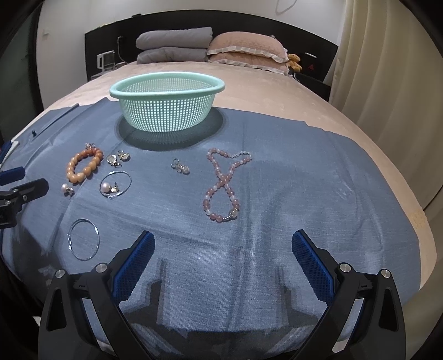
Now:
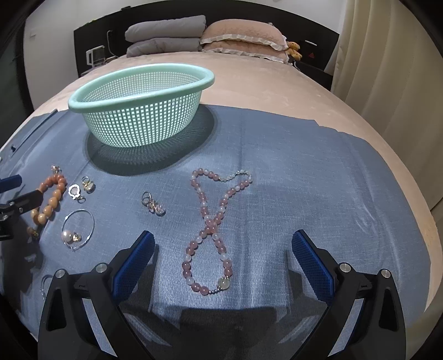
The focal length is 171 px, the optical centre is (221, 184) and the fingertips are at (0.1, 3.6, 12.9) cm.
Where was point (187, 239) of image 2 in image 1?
[207, 188]
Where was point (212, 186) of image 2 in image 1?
[223, 160]
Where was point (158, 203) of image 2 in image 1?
[185, 166]
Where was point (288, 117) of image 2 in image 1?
[282, 118]
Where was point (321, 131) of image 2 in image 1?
[310, 129]
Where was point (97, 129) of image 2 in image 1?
[133, 115]
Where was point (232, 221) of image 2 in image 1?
[238, 180]
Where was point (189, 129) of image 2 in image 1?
[203, 124]
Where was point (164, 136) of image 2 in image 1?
[184, 126]
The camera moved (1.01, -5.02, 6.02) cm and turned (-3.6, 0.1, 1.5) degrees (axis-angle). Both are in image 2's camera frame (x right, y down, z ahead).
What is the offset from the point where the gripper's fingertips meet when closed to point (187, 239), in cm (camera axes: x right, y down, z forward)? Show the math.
Same point in image 1: (207, 188)
Lens distortion: small
With the camera's turn undone = (207, 188) rotated by (3.6, -0.1, -1.5) degrees = (207, 178)
Disparity in y = 178 - 239 = -61 px
Pixels from centre = 178 - 184 = -6 px
Depth = (focal length * move down - pixels from centre * move ahead) / disparity = (171 * (-5.02) - (-6) * 6.02) / (-61) = (-858.42 - (-36.12)) / (-61) = -822.3 / (-61) = 13.5 cm
Right of the camera: about -2.8 cm
Down from the camera: about 4.5 cm
Offset = (right, down, depth) - fingertips = (-2.8, 4.5, 13.5) - (0.1, 3.6, 12.9) = (-2.9, 0.9, 0.6) cm
Would the fingertips close on that exact spot? maybe
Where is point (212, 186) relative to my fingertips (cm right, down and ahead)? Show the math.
Same point in image 1: (223, 160)
Lens distortion: small
With the camera's turn undone = (223, 160) rotated by (3.6, -0.1, -1.5) degrees = (222, 149)
Disparity in y = 149 - 186 = -37 px
Pixels from centre = 149 - 184 = -35 px
Depth = (focal length * move down - pixels from centre * move ahead) / disparity = (171 * (-5.02) - (-35) * 6.02) / (-37) = (-858.42 - (-210.7)) / (-37) = -647.72 / (-37) = 17.5 cm
Right of the camera = (x - centre x) * depth / focal length = (212 - 221) * 17.5 / 171 = -0.9 cm
Down from the camera = (y - centre y) * depth / focal length = (186 - 184) * 17.5 / 171 = 0.2 cm
Offset = (right, down, depth) - fingertips = (-0.9, 0.2, 17.5) - (0.1, 3.6, 12.9) = (-1.0, -3.4, 4.6) cm
Would the fingertips close on that exact spot? no
